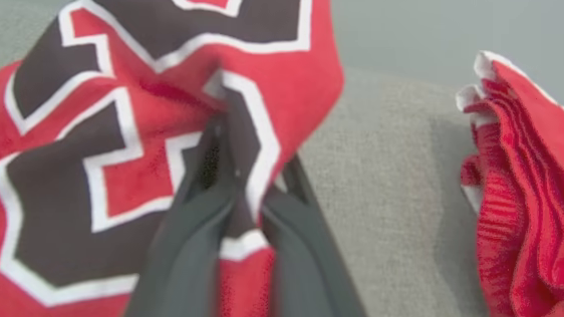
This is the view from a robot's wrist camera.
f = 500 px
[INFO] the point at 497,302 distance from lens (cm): 20.1
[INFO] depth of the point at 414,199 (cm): 25.6
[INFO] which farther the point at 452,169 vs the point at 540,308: point at 452,169
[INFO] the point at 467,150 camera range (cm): 29.7
